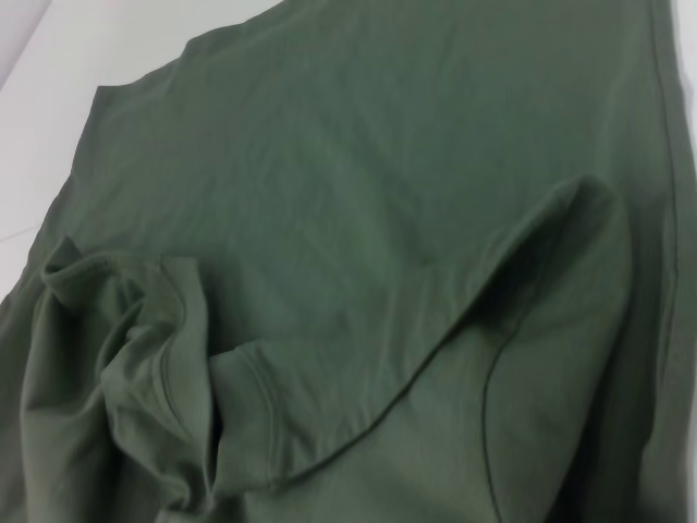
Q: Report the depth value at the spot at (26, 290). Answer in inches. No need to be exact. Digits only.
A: 21
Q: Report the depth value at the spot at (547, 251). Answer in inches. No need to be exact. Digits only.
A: 11
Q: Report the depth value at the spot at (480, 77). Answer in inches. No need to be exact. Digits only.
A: 14
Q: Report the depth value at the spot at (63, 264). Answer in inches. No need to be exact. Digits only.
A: 19
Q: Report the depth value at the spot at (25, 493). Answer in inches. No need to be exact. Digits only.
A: 15
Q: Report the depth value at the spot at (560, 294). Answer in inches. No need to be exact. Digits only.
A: 10
